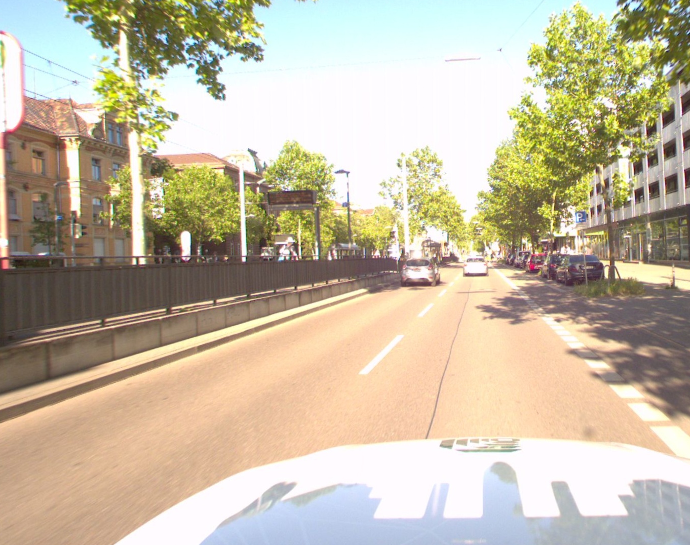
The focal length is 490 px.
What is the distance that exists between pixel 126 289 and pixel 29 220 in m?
51.2

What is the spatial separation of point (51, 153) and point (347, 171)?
4446cm

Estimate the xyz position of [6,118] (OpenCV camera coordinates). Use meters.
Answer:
(-3.74, -1.78, 6.86)

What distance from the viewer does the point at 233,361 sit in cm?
755

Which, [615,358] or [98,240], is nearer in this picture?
[615,358]

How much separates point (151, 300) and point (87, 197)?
5305 centimetres

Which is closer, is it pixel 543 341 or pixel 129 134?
pixel 543 341

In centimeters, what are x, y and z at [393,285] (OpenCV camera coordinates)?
(254, 63, 2435)

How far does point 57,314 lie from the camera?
7205 mm

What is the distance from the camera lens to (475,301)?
49.2 feet

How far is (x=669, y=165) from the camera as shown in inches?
1351

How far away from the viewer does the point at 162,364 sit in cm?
766

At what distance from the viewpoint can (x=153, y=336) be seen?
8.65 m

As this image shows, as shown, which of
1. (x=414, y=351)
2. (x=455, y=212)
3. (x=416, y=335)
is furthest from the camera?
(x=455, y=212)

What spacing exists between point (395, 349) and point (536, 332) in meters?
2.85

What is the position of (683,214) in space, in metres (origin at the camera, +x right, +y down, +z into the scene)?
(22.08, -3.70, 27.83)

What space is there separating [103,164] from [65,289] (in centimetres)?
5656

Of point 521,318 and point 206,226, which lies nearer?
point 521,318

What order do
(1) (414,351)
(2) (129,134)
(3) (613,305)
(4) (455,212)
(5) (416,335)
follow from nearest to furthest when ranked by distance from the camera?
(1) (414,351) < (5) (416,335) < (2) (129,134) < (3) (613,305) < (4) (455,212)

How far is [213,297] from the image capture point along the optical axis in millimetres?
10642

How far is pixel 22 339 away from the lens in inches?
258

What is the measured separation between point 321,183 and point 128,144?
131 ft

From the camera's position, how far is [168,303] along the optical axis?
925cm
